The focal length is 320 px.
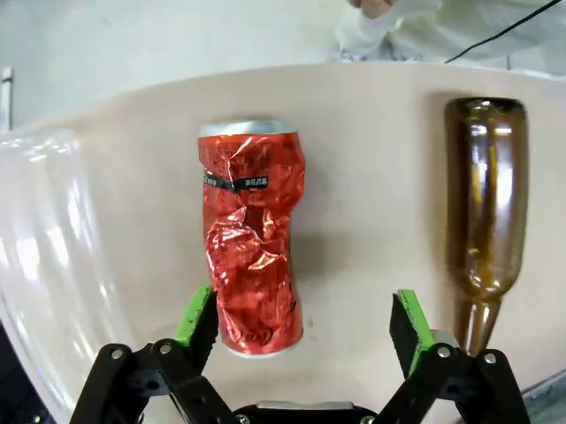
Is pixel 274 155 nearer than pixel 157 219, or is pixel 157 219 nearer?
pixel 274 155

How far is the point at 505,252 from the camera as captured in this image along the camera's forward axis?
15.4 cm

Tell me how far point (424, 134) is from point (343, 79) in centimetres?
6.1

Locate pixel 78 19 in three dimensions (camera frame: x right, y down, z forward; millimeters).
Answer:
(-757, -729, 849)

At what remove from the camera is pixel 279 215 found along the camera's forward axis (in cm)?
15.9

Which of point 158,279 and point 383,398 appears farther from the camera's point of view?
point 383,398

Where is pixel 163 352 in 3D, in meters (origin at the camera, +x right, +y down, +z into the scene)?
(-0.040, 0.046, 0.096)

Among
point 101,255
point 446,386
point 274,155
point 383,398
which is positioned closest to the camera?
point 446,386

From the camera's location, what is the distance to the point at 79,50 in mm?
876

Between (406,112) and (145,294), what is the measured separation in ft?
0.715

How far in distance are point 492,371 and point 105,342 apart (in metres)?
0.270

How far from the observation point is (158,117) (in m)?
0.187

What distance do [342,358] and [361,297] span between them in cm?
5.5

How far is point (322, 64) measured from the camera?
0.585ft

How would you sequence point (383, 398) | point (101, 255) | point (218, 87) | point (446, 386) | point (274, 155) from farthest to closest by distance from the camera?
point (383, 398), point (101, 255), point (218, 87), point (274, 155), point (446, 386)

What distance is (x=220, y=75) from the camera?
7.11 inches

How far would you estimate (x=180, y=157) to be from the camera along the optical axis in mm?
193

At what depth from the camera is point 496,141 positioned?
0.478ft

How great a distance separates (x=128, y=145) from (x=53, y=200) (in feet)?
0.265

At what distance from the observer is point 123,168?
194 millimetres

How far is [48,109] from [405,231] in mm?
1267

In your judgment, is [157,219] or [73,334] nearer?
[157,219]

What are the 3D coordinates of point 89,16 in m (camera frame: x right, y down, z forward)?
(-0.701, -0.729, 0.848)
